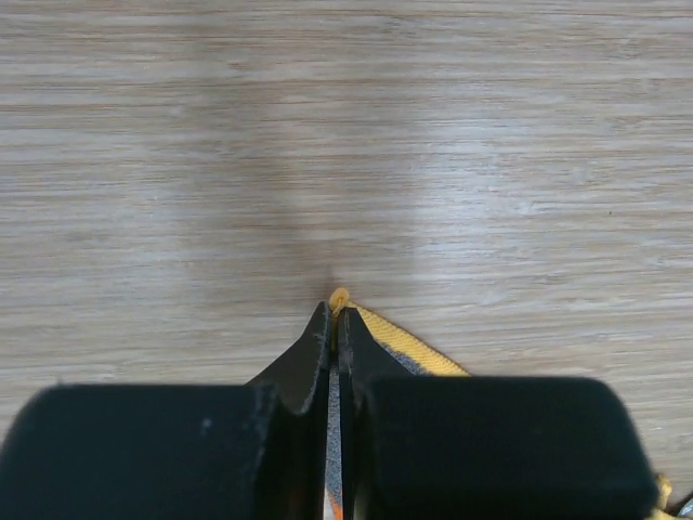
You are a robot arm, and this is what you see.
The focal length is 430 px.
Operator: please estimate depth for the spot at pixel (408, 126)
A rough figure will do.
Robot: I'd estimate 0.13 meters.
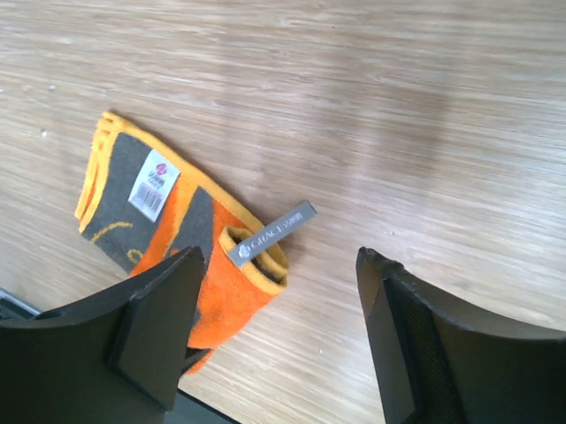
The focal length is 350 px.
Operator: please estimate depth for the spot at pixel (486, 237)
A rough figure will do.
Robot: I'd estimate 0.19 meters.
